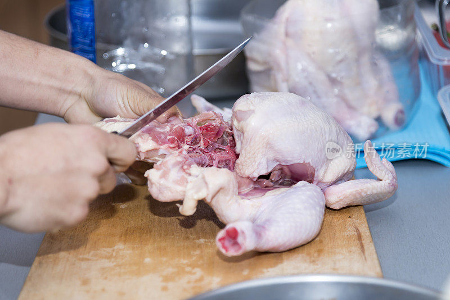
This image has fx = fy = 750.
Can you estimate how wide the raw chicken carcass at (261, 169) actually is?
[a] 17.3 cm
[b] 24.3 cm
[a] 17.3 cm
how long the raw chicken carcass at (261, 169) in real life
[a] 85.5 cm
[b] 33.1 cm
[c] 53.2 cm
[b] 33.1 cm
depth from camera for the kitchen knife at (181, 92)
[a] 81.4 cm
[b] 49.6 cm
[a] 81.4 cm
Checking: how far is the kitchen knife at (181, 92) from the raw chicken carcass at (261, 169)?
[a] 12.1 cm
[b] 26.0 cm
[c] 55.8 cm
[a] 12.1 cm
